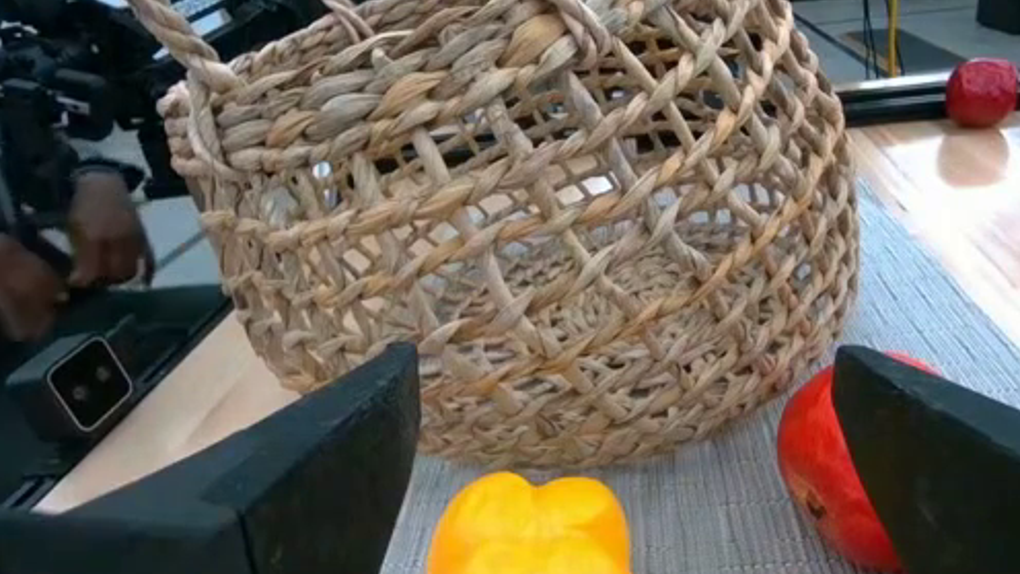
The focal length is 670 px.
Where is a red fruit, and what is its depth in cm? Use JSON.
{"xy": [984, 79], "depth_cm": 62.5}
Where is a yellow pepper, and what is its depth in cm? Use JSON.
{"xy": [531, 542], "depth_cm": 18.9}
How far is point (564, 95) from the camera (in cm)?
18.2
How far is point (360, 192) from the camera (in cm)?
19.2
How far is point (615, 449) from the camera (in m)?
0.256
